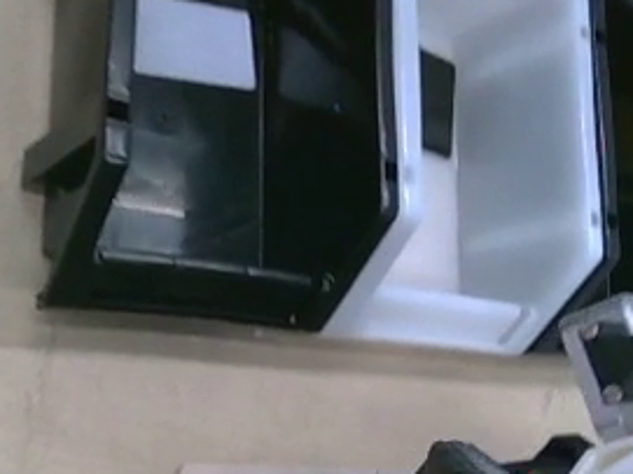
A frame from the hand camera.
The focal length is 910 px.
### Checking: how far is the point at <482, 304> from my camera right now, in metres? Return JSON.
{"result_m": 0.412}

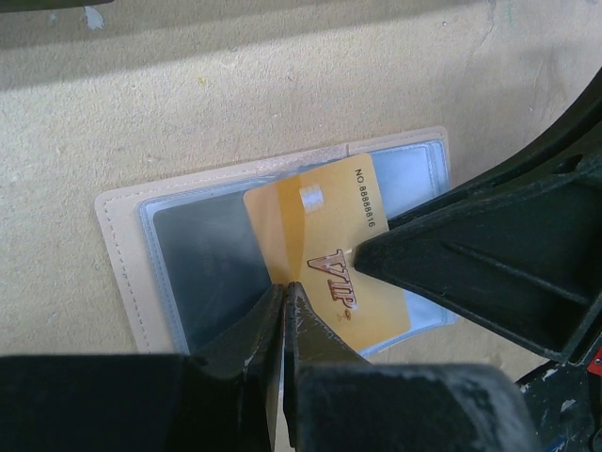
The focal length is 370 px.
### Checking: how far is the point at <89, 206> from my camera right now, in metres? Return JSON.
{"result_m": 0.123}

